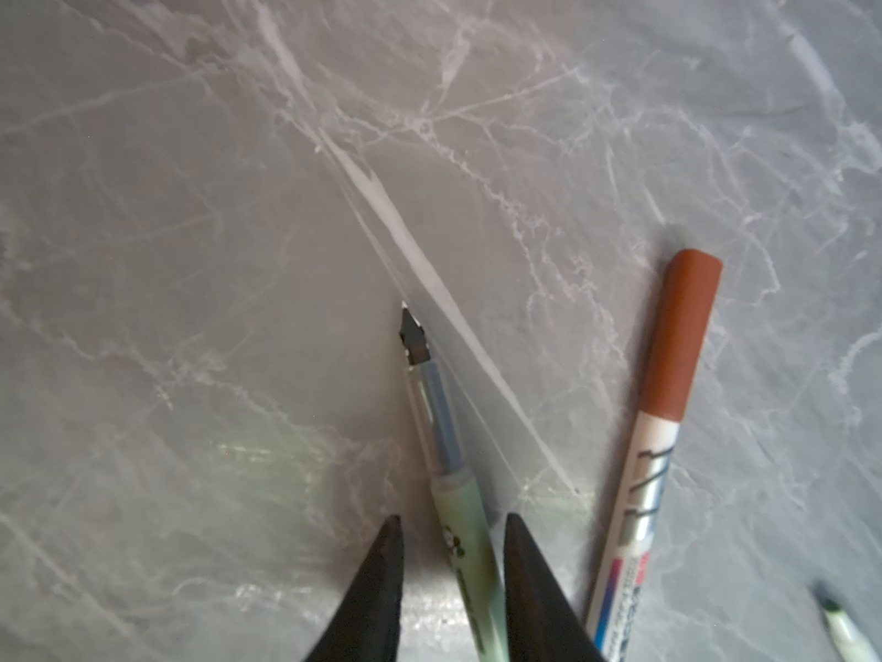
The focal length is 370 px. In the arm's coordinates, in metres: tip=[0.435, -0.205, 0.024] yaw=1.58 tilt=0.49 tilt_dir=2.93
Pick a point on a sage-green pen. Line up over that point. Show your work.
Sage-green pen: at (473, 560)
Where the gripper would land: (456, 534)
Gap right in the image ≈ 0.004 m
Gap up in the image ≈ -0.004 m
Image right, in the arm's axes = (cos(yaw), sin(yaw)) = (cos(1.58), sin(1.58)) = (-0.009, 1.000)
Image up, in the arm's axes = (-sin(yaw), cos(yaw)) = (-1.000, -0.009)
Move = gap right × image right + gap up × image up = 0.004 × (-0.009, 1.000) + (-0.004) × (-1.000, -0.009) = (0.004, 0.004) m
Goal = tip + move = (0.435, -0.205) + (0.004, 0.004) = (0.439, -0.201) m
Distance to move = √(0.004² + 0.004²) = 0.006 m
Lined up before moving (within 0.02 m)? 0.006 < 0.02, so yes
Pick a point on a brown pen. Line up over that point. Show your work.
Brown pen: at (652, 452)
Where the gripper would land: (456, 534)
Gap right in the image ≈ 0.051 m
Gap up in the image ≈ 0.019 m
Image right, in the arm's axes = (cos(yaw), sin(yaw)) = (cos(1.58), sin(1.58)) = (-0.009, 1.000)
Image up, in the arm's axes = (-sin(yaw), cos(yaw)) = (-1.000, -0.009)
Move = gap right × image right + gap up × image up = 0.051 × (-0.009, 1.000) + 0.019 × (-1.000, -0.009) = (-0.019, 0.051) m
Goal = tip + move = (0.435, -0.205) + (-0.019, 0.051) = (0.416, -0.154) m
Distance to move = √((-0.019)² + 0.051²) = 0.054 m
Lined up before moving (within 0.02 m)? 0.054 ≥ 0.02, so no
